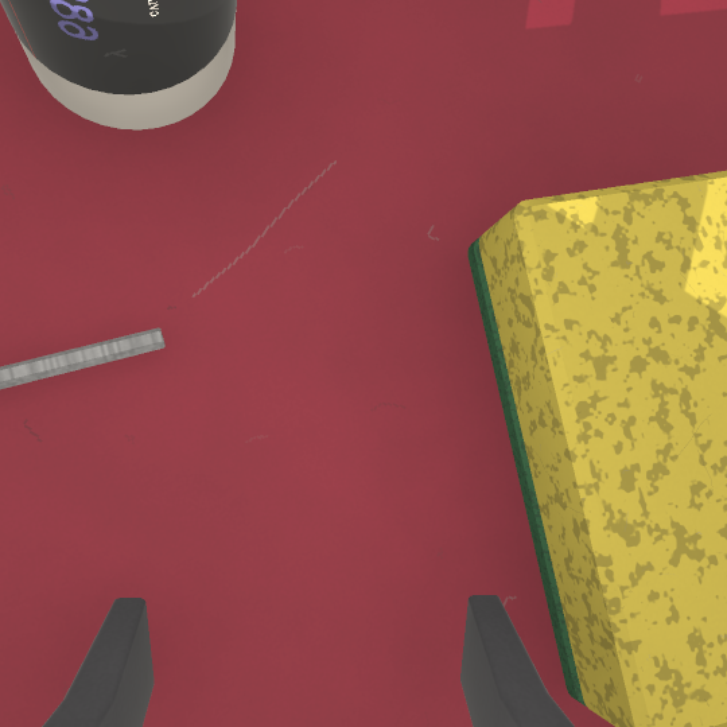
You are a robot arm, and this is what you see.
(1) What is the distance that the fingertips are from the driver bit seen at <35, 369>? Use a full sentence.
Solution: Distance from the claw tips to the driver bit seen at <35, 369> is estimated at 76 mm.
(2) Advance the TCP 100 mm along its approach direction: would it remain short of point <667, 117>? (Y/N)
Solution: N
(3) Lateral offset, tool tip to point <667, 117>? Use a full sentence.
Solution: With respect to the gripper tips, the lateral displacement of point <667, 117> is 92 mm right.
